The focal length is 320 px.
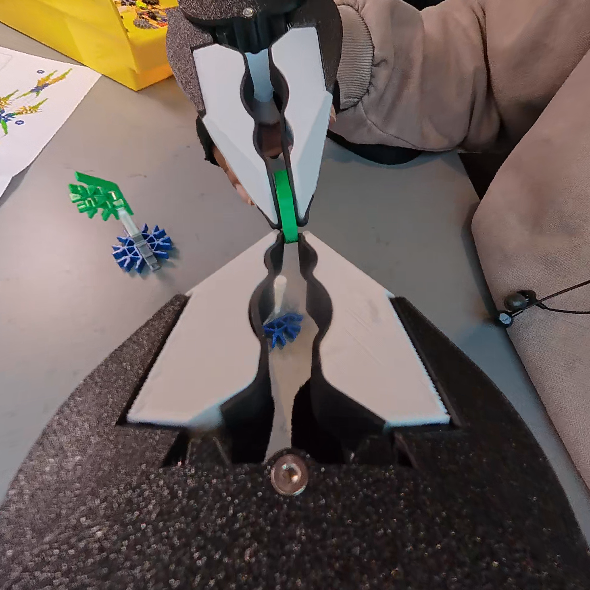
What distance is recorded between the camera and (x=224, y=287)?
101 mm

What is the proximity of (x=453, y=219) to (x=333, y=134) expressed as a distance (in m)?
0.145

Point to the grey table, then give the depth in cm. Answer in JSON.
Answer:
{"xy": [34, 300], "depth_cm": 19.8}

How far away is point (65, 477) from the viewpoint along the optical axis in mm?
58

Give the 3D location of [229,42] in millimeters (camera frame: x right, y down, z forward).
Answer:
(-36, -139, 166)

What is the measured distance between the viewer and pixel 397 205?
11.38 inches

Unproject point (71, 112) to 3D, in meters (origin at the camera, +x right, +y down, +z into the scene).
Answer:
(-0.208, -0.173, 0.290)

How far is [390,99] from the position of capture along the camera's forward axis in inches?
10.84

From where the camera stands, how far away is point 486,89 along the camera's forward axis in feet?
0.980

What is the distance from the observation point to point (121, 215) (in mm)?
188

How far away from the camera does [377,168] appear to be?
31.4 centimetres

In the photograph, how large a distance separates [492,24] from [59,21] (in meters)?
0.415

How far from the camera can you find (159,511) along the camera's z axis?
0.167ft

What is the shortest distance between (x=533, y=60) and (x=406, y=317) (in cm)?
31.8

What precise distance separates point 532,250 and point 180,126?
0.319 m

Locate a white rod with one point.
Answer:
[280, 290]
